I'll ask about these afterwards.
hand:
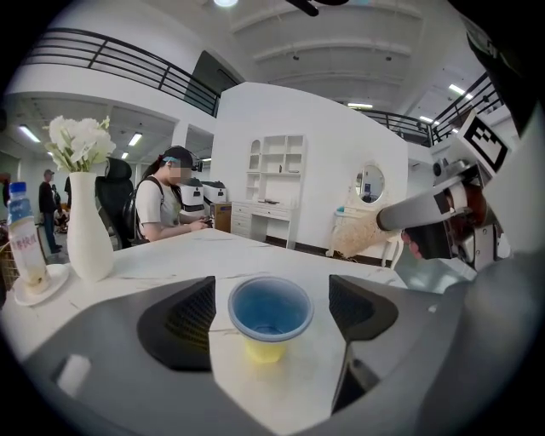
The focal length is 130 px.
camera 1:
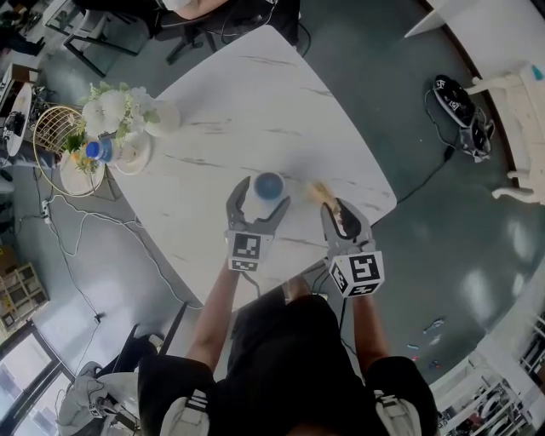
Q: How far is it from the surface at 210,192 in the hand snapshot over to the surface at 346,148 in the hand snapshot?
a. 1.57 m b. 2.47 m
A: b
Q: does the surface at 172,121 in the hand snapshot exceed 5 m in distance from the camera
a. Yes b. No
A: b
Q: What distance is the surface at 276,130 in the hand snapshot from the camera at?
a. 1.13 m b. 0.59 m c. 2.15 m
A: c
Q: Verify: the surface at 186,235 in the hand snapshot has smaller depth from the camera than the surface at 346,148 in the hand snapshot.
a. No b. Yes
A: b
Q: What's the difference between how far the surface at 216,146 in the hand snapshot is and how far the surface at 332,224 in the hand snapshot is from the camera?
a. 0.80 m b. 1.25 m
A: a
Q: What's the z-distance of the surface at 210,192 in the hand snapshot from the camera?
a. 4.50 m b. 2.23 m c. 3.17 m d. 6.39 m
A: b
